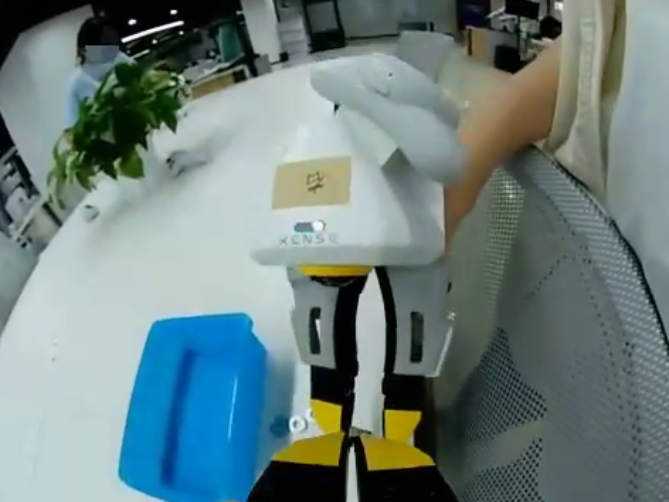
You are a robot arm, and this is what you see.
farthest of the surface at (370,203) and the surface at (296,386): The surface at (296,386).
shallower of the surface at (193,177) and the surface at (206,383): The surface at (206,383).
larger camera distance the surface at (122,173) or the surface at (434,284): The surface at (122,173).
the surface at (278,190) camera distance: 8.8 cm.
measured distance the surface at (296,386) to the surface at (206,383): 9.7 cm.
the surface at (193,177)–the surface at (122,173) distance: 17.4 cm.
